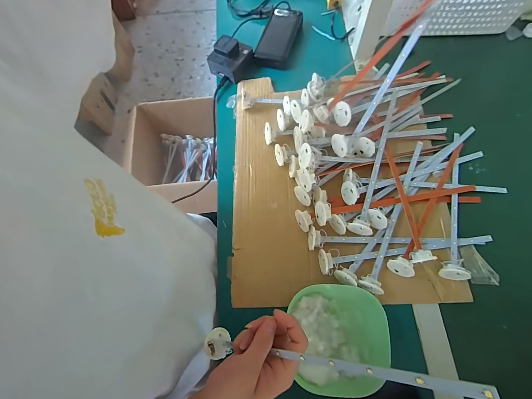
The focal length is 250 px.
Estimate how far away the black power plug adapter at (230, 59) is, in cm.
51.5
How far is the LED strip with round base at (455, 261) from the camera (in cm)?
40.4
